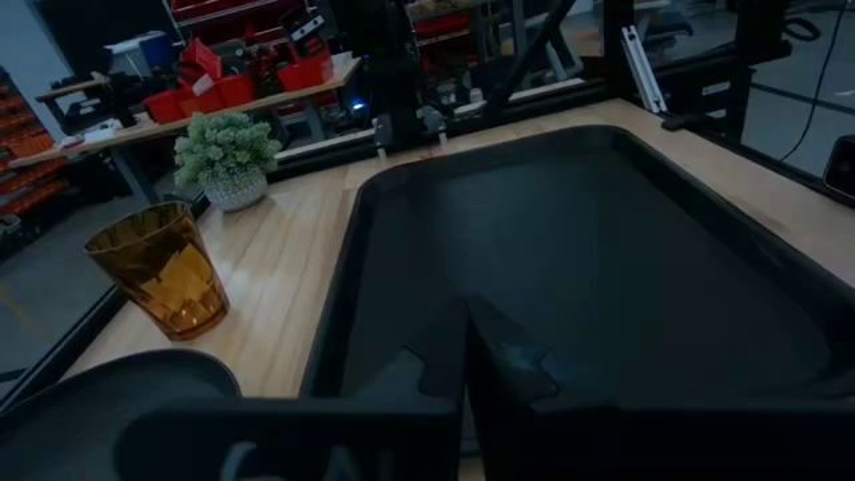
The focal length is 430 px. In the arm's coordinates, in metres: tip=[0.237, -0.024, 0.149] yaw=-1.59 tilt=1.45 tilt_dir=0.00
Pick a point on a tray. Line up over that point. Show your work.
Tray: at (575, 254)
Where the gripper would land: below the image
Offset right in the image ≈ 0.090 m
Offset up in the image ≈ 0.250 m
Image right, in the arm's axes = (cos(yaw), sin(yaw)) = (cos(-1.59), sin(-1.59)) = (-0.019, -1.000)
Image up, in the arm's axes = (-sin(yaw), cos(yaw)) = (1.000, -0.019)
Move = offset right × image right + offset up × image up = 0.090 × (-0.019, -1.000) + 0.250 × (1.000, -0.019) = (0.248, -0.095) m
New position = tip + move = (0.237, -0.024) + (0.248, -0.095) = (0.485, -0.119) m
Length of the move = √(0.248² + (-0.095)²) = 0.266 m
Lined up already (within 0.02 m)? 0.266 ≥ 0.02, so no
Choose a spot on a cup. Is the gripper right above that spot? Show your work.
Cup: at (162, 267)
Where the gripper would land: below the image
Offset right in the image ≈ -0.266 m
Offset up in the image ≈ 0.234 m
Image right, in the arm's axes = (cos(yaw), sin(yaw)) = (cos(-1.59), sin(-1.59)) = (-0.019, -1.000)
Image up, in the arm's axes = (-sin(yaw), cos(yaw)) = (1.000, -0.019)
Move = offset right × image right + offset up × image up = -0.266 × (-0.019, -1.000) + 0.234 × (1.000, -0.019) = (0.239, 0.262) m
New position = tip + move = (0.237, -0.024) + (0.239, 0.262) = (0.476, 0.238) m
Length of the move = √(0.239² + 0.262²) = 0.355 m
Lined up (within 0.02 m)? 0.355 ≥ 0.02, so no
